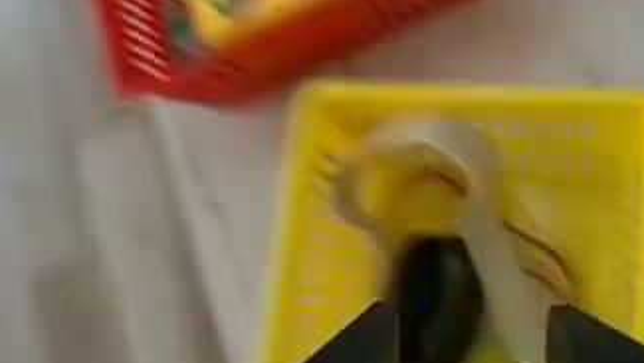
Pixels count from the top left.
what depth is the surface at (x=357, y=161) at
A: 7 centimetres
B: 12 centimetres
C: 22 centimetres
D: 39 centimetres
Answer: C
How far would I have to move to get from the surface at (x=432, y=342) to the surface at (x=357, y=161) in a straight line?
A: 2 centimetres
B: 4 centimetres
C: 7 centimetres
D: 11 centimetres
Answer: C
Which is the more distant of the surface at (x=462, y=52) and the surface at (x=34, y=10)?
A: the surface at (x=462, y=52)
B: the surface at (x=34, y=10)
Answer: B
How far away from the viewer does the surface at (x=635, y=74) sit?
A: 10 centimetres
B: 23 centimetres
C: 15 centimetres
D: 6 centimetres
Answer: B
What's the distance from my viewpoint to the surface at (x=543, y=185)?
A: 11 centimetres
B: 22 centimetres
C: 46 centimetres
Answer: B
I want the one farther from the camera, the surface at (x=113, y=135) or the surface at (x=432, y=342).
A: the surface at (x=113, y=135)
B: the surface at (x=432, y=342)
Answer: A
